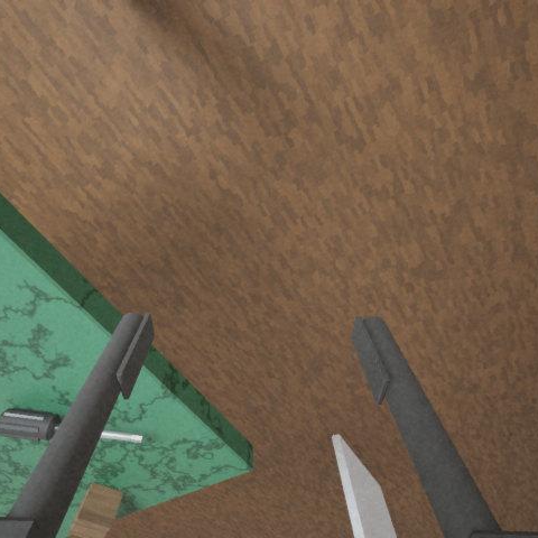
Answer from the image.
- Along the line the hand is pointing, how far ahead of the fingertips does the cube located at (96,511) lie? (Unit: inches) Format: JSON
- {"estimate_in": 2.4}
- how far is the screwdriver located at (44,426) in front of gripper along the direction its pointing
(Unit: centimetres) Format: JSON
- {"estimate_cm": 7.2}
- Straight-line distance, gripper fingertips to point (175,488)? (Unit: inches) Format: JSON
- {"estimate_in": 13.0}
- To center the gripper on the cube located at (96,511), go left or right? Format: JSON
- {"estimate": "left"}
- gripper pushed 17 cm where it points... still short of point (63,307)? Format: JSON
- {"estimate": false}
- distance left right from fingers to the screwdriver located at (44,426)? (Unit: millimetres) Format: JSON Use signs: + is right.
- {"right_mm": -185}
